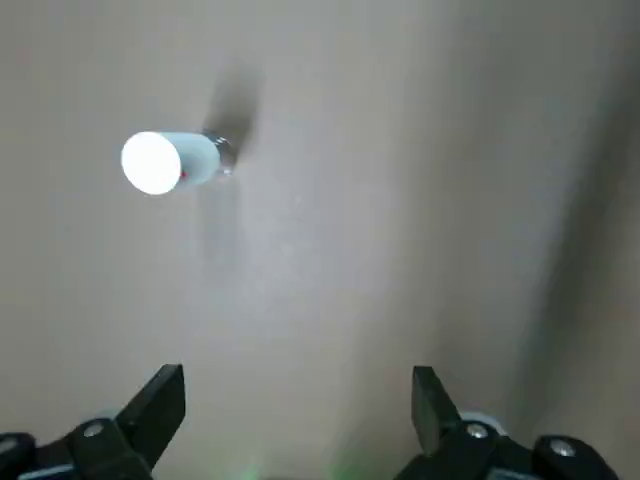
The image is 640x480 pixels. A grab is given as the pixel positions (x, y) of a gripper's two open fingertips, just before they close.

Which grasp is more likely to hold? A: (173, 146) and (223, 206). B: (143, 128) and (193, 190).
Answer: B

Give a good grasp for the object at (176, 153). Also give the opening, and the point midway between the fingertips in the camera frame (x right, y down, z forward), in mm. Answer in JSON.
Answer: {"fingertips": [[158, 122], [172, 198]], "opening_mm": 78, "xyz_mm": [-162, -87, 402]}

